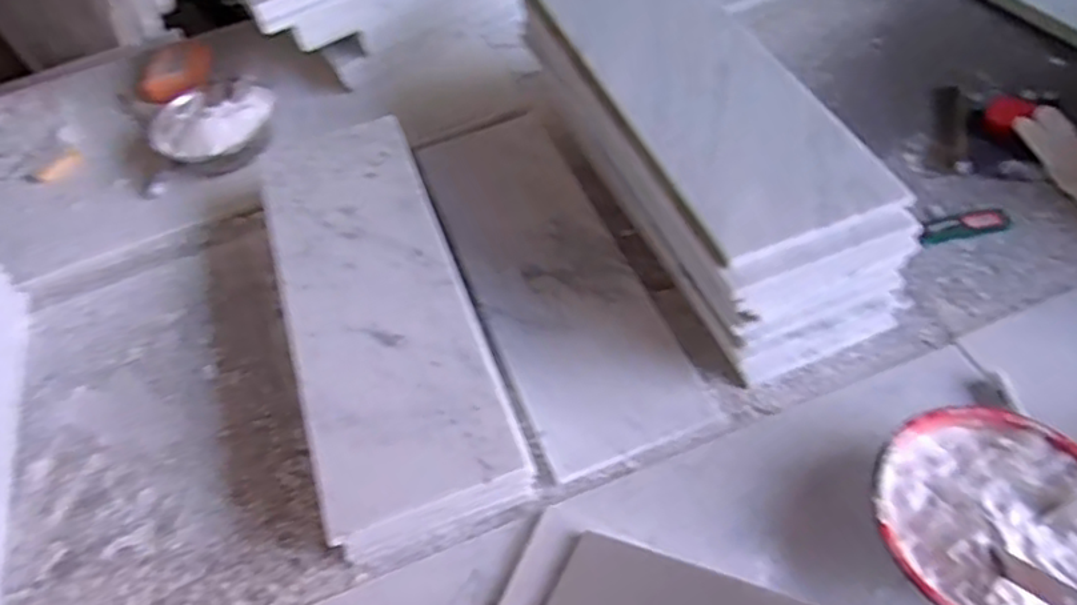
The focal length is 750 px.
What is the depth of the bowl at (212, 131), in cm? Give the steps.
Endpoints: (149, 123), (268, 123)
Real size ≈ 14.1 cm
Apparent size = 268 - 149 = 119 px
Depth = focal length * real size / apparent size = 750 * 14.1 / 119 = 88.9 cm
